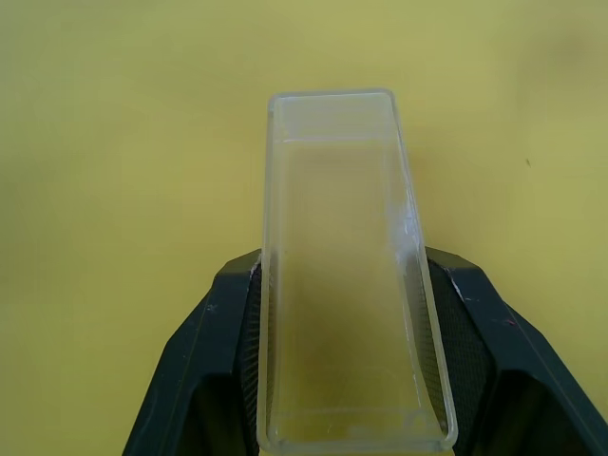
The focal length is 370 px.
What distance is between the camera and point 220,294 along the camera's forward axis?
0.235 feet

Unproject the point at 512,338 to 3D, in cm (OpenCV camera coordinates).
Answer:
(3.4, 1.9, 6.2)

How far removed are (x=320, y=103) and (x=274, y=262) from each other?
0.049 metres

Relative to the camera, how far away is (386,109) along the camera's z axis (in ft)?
0.368

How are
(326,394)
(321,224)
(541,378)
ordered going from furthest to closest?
(321,224), (326,394), (541,378)

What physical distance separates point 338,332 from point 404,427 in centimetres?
2.4

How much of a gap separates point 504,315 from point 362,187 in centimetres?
5.6

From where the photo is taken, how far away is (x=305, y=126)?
11.6 centimetres

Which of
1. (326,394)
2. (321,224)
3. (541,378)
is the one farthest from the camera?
(321,224)

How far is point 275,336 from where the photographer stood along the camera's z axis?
0.088 m

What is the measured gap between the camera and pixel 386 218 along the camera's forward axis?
107mm

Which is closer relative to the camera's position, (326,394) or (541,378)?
(541,378)

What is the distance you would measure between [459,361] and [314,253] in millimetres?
47

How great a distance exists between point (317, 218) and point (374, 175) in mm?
22

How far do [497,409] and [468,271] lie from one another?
2.5 centimetres

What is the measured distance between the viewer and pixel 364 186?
0.111 metres

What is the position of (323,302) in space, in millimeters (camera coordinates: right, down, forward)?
(4, 20, 95)

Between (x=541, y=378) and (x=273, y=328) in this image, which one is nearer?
(x=541, y=378)

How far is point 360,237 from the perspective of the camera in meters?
0.105

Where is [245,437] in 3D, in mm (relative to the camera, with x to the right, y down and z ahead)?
(-11, 38, 66)

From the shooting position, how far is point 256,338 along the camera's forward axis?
7.3cm

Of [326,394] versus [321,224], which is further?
[321,224]

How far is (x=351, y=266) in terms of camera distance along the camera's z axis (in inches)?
3.97
